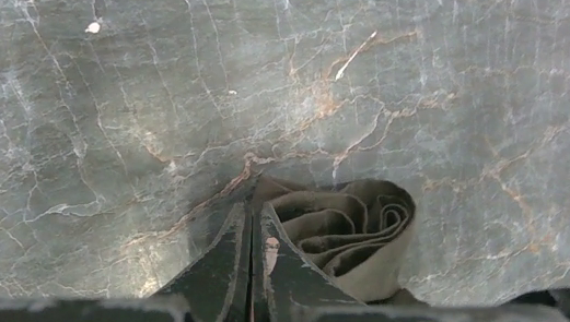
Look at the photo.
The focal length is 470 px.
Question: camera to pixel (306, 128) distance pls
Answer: Roughly 21.6 cm.

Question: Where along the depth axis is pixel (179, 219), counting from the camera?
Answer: 18.8 cm, roughly.

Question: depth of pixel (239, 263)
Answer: Pixel (239, 263) sits about 9.7 cm away.

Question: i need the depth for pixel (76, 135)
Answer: 16.2 cm.

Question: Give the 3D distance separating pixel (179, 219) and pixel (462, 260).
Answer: I'd say 18.6 cm.

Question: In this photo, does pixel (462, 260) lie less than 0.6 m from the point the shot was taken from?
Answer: Yes

